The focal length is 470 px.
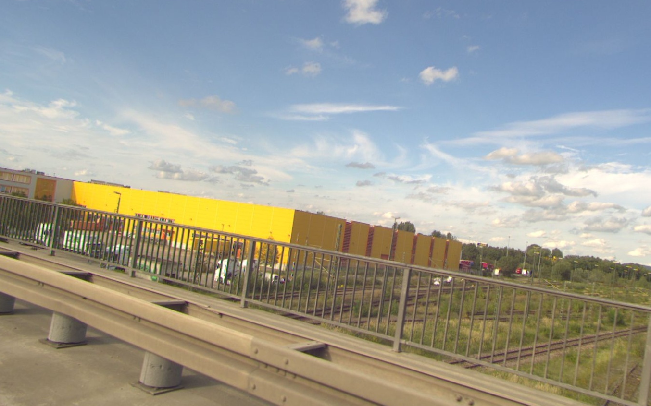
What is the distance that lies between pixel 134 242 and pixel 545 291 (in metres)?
6.59

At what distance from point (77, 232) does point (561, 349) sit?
195 feet

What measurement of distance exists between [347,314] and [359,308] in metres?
2.34

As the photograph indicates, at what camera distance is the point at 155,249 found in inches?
320

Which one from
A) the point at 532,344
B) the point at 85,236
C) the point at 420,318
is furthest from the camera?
the point at 420,318

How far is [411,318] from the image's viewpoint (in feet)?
209

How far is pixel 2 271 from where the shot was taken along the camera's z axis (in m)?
4.54

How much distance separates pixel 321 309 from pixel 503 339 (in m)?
23.1

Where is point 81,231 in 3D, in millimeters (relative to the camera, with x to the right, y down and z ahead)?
(-4463, 517, 9299)

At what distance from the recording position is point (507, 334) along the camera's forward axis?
2293 inches

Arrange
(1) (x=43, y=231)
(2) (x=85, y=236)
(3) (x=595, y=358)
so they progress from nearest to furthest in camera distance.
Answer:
(2) (x=85, y=236)
(1) (x=43, y=231)
(3) (x=595, y=358)

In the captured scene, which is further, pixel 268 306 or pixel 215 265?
pixel 268 306

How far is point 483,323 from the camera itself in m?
60.1

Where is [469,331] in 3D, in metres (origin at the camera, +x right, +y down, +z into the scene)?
(16.78, 14.37, 53.05)

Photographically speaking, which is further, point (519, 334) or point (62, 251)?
point (519, 334)

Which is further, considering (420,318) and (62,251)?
(420,318)

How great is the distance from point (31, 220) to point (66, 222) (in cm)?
118

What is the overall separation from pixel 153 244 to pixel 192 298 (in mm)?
40804

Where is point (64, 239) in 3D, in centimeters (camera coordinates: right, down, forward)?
(-494, 68, 963)

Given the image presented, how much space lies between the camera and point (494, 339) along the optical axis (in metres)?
52.3

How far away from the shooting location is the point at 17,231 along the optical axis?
10522 mm

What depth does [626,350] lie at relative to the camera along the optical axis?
5900 centimetres

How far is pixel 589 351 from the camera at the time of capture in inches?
2232
